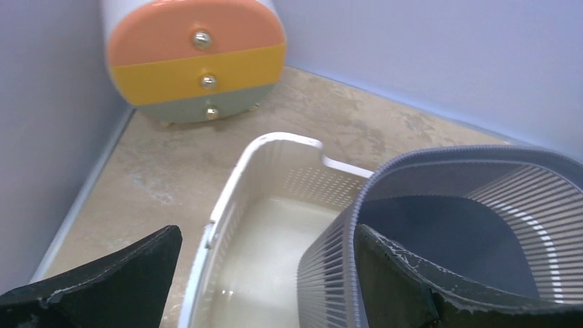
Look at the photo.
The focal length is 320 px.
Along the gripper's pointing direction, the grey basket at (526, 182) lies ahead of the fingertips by 10.8 centimeters.
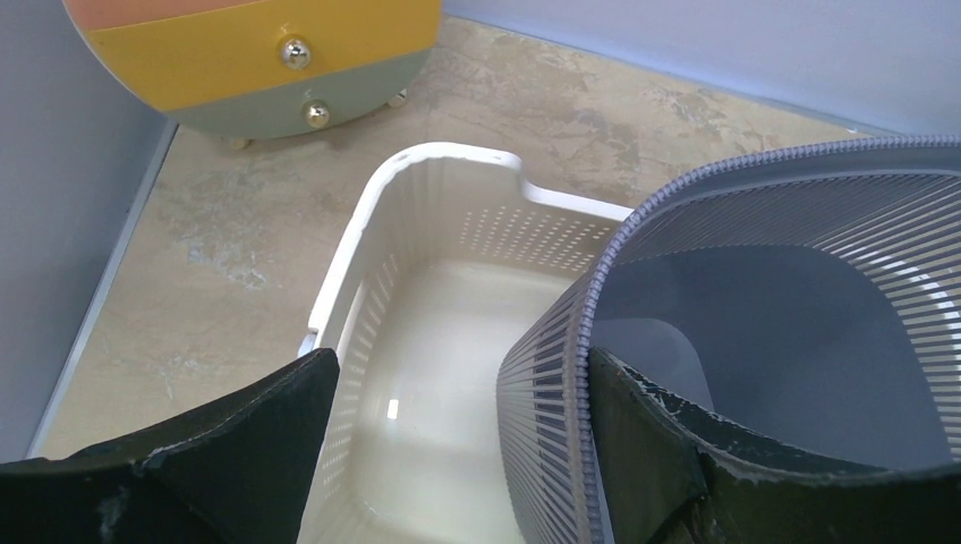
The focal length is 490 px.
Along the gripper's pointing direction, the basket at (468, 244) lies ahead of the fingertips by 21.3 centimeters.
